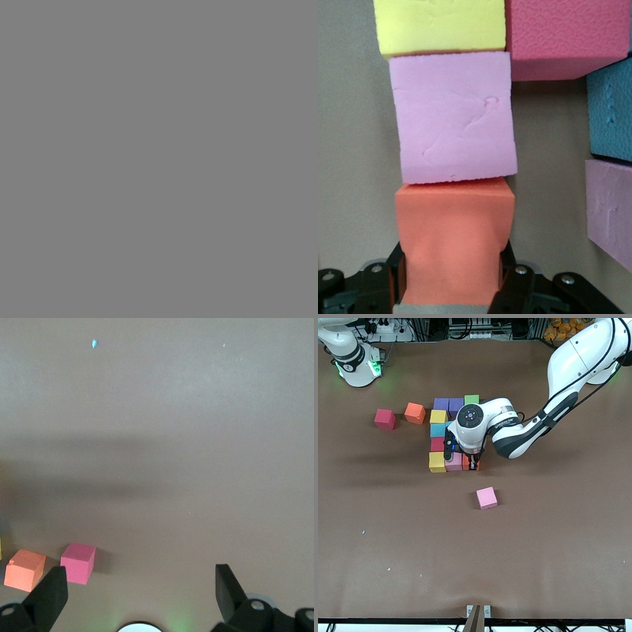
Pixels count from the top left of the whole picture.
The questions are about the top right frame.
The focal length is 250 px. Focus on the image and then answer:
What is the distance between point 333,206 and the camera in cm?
18.8

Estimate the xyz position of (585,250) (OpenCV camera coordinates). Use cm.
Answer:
(9.1, 7.6, 20.6)

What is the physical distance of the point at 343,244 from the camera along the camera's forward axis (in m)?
0.192

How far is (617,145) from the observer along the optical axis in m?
0.162

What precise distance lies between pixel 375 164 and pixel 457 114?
0.093 metres

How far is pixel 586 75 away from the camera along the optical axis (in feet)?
0.620

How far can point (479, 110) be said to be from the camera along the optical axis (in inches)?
4.99

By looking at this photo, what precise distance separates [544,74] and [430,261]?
0.430 ft

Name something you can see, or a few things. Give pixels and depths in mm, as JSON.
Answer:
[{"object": "orange block", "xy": [454, 243], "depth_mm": 130}]

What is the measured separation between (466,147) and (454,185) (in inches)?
0.87

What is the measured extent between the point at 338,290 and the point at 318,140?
4.64 inches

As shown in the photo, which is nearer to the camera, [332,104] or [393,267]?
[393,267]

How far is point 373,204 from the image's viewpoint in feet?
0.623

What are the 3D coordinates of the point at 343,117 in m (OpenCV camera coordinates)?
(-0.095, -0.029, 0.181)

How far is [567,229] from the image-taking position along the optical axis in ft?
0.666

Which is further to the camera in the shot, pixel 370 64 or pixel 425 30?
pixel 370 64

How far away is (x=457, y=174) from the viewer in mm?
130

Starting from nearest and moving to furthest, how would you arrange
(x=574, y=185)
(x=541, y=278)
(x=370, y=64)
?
(x=541, y=278), (x=370, y=64), (x=574, y=185)
